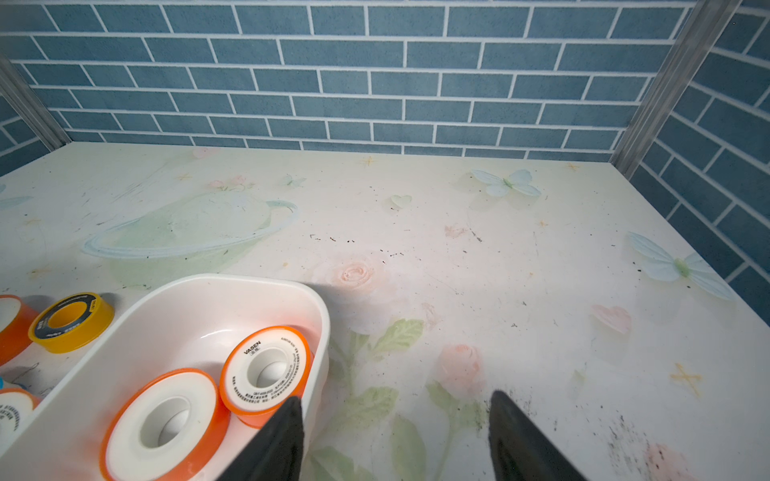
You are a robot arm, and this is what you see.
Align with the yellow spool at (x=78, y=318): left or right?
left
Must the end effector translate rightward to align with the white-faced orange spool at (x=266, y=371)? Return a boolean.
false
What forward advance puts the fingertips level with the white-faced orange spool at (x=266, y=371)?
around 105 mm
would 300 mm of forward travel leave the gripper short of the yellow spool at (x=78, y=318)
Return a boolean.
false
